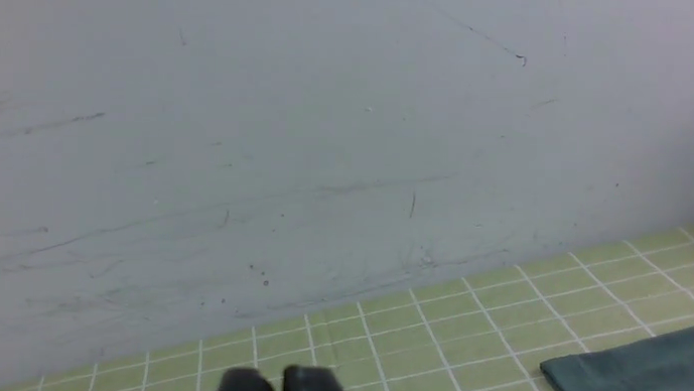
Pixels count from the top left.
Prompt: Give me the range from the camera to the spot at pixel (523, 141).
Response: The spot at pixel (523, 141) sits about 77.2 centimetres away.

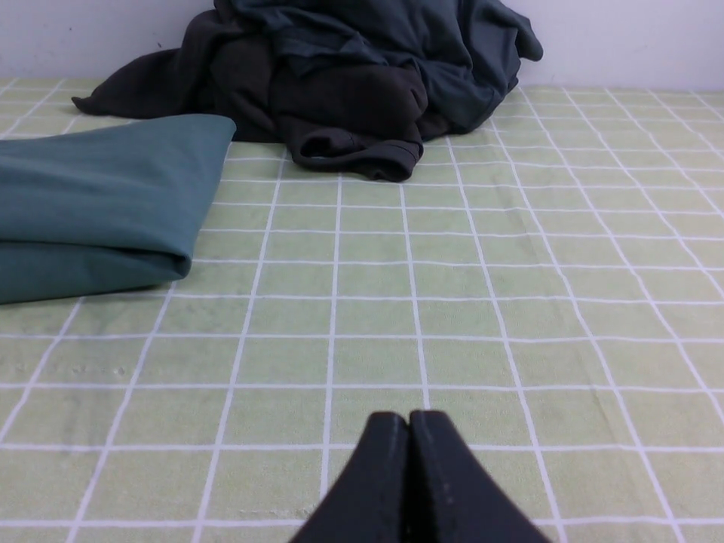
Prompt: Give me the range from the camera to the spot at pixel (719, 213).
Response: The spot at pixel (719, 213) sits about 52.8 centimetres away.

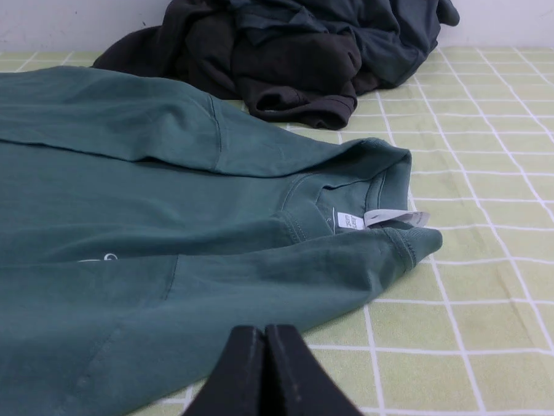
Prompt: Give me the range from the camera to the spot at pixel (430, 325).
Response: The spot at pixel (430, 325) sits about 33.2 centimetres away.

